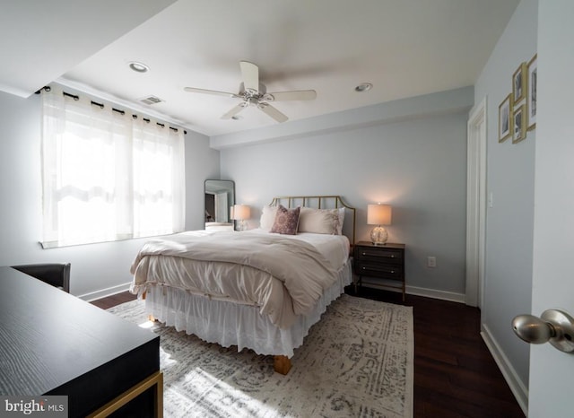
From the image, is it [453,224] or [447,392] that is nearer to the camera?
[447,392]

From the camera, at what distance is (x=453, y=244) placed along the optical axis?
9.64ft

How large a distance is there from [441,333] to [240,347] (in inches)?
73.5

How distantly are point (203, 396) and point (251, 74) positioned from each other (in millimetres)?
2417

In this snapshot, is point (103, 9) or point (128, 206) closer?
point (103, 9)

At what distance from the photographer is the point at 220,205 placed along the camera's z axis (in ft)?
15.3

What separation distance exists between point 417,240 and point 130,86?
4.12 metres

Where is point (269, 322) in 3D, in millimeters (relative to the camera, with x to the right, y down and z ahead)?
(-128, 828, 1676)

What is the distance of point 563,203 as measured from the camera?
412 mm

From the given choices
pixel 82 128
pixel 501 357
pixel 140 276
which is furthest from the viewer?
pixel 82 128

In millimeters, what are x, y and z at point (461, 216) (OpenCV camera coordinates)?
(2199, 96, 2895)

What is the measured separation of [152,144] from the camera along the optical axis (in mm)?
3525

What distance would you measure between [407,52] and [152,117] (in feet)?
11.5

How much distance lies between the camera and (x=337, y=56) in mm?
2166

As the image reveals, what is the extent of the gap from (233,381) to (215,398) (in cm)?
16

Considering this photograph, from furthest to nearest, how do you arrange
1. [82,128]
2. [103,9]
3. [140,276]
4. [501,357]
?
1. [82,128]
2. [140,276]
3. [501,357]
4. [103,9]

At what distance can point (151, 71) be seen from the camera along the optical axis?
7.92ft

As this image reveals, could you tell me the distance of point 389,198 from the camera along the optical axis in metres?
3.31

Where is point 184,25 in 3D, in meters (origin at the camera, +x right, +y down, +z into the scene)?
(-0.81, -1.44, 1.81)

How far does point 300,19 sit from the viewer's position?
1.75 metres

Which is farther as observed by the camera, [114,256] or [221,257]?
[114,256]

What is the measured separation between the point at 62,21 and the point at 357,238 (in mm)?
3623

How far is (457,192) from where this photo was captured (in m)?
2.91
